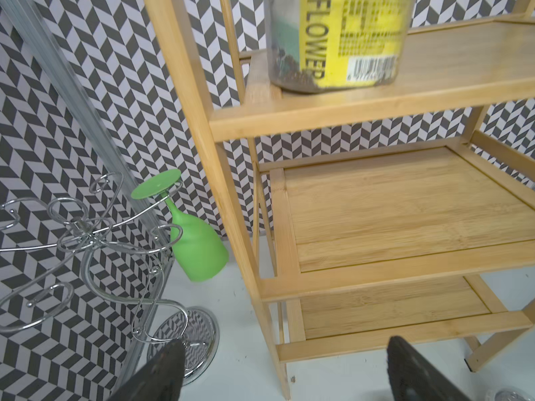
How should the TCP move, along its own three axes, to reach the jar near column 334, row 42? Right by 3.1 centimeters, up by 10.9 centimeters and forward by 7.4 centimeters
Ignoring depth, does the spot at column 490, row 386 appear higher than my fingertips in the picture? No
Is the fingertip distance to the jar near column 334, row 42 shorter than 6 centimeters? No
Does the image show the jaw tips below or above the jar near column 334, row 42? Below
